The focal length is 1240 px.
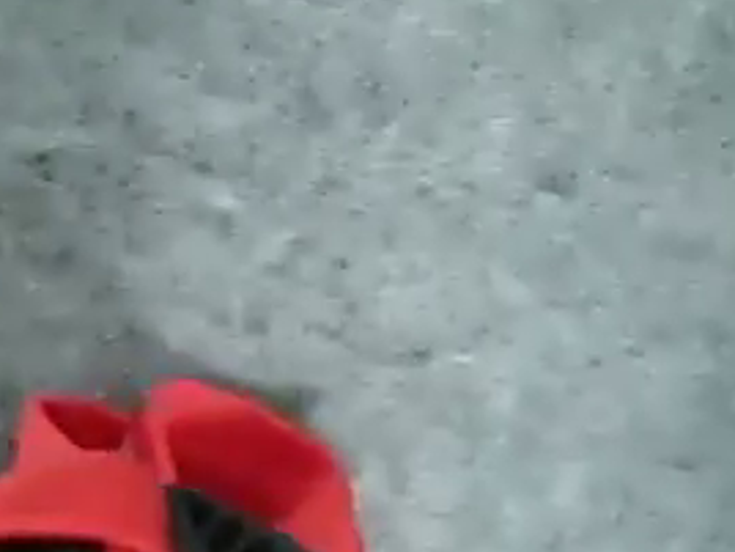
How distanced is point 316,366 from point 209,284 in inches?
0.88

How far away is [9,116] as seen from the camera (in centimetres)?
18.5

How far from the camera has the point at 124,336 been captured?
19.7cm

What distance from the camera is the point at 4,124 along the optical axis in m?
0.186

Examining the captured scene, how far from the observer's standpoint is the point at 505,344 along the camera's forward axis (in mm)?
205

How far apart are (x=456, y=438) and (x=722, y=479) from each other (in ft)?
0.147

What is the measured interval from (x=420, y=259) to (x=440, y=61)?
0.031 m

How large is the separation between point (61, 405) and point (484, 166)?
0.077 meters

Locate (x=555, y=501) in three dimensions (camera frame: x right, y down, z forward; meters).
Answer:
(0.031, 0.038, 0.214)

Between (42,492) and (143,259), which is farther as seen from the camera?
(143,259)

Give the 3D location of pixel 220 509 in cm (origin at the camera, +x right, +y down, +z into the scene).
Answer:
(-1.6, 2.5, 13.0)

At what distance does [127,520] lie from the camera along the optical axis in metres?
0.122

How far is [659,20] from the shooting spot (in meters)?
0.193

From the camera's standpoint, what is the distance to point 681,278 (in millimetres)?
205

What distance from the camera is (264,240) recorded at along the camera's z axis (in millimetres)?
196

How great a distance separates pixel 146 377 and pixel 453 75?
0.068 metres

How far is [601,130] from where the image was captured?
197mm

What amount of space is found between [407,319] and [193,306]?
3.5cm

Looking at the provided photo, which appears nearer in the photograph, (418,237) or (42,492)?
(42,492)

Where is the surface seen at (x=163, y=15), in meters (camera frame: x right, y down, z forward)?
(-0.030, -0.039, 0.184)
